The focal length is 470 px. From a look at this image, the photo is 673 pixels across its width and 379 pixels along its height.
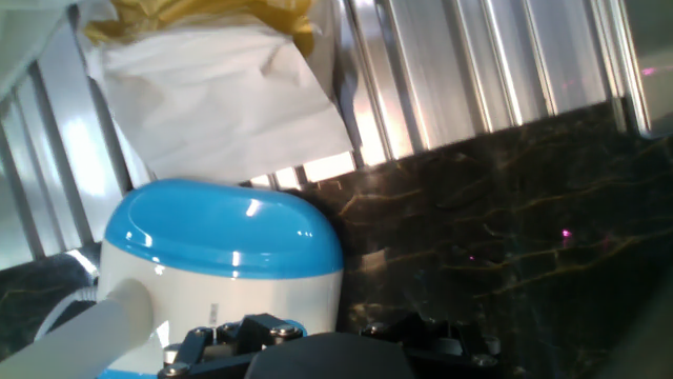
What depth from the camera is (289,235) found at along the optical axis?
289 millimetres

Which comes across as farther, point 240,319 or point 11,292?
point 11,292

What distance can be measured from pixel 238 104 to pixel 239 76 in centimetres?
2.3

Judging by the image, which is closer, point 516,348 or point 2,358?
point 516,348

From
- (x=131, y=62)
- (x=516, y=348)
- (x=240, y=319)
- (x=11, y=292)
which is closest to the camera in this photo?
(x=131, y=62)

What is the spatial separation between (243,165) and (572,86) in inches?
8.28

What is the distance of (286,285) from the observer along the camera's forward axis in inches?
11.30

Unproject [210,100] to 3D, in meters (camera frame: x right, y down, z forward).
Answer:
(-0.074, -0.048, 0.272)

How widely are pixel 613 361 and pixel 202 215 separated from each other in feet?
0.91

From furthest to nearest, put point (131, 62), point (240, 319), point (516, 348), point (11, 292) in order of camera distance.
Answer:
point (11, 292), point (516, 348), point (240, 319), point (131, 62)

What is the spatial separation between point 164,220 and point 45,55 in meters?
0.14

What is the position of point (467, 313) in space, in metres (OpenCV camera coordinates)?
(0.083, 0.083, 0.310)

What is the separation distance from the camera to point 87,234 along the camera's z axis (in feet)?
1.06

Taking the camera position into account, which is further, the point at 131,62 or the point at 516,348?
the point at 516,348

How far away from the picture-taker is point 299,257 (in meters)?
0.29

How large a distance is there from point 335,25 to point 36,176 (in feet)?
0.74

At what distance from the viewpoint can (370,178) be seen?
307mm

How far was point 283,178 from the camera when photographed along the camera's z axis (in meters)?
0.31

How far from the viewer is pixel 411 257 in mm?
310

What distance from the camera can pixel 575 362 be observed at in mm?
307

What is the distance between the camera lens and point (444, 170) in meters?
0.30

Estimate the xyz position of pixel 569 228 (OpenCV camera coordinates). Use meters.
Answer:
(0.144, 0.027, 0.299)

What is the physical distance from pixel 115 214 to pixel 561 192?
27.8 cm
